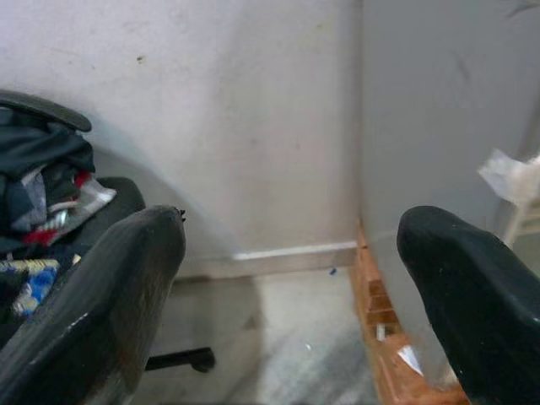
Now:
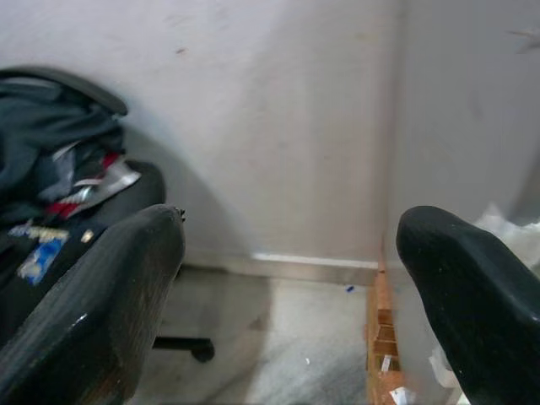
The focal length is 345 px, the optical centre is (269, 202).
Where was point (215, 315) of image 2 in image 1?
[207, 324]
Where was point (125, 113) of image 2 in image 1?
[88, 128]
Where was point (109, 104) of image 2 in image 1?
[70, 120]
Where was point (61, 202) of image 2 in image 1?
[39, 230]
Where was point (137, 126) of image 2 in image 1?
[100, 141]
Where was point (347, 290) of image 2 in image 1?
[330, 273]
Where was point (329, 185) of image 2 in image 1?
[302, 174]
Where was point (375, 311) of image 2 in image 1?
[364, 285]
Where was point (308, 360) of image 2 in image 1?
[309, 346]
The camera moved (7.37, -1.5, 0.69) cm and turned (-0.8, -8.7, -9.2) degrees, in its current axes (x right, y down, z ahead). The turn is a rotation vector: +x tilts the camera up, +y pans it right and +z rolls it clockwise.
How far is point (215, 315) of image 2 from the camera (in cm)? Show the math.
Same point in image 1: (207, 324)
Lens distortion: small
Corrected for the turn = (207, 324) rotated by (0.8, 8.7, 9.2) degrees = (242, 309)
Shift in x = 242 - 215 = 27 px
Pixels from centre = 242 - 269 = -27 px
Depth = (focal length * move right - pixels from centre * move ahead) / shift = (345 * 7.37 - (-27) * 0.69) / 27 = (2542.65 - (-18.63)) / 27 = 2561.28 / 27 = 94.9 cm
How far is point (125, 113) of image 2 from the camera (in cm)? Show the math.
Same point in image 1: (88, 128)
Lens distortion: small
Corrected for the turn = (88, 128) rotated by (0.8, 8.7, 9.2) degrees = (163, 105)
Shift in x = 163 - 125 = 38 px
Pixels from centre = 163 - 269 = -106 px
Depth = (focal length * move right - pixels from centre * move ahead) / shift = (345 * 7.37 - (-106) * 0.69) / 38 = (2542.65 - (-73.14)) / 38 = 2615.79 / 38 = 68.8 cm
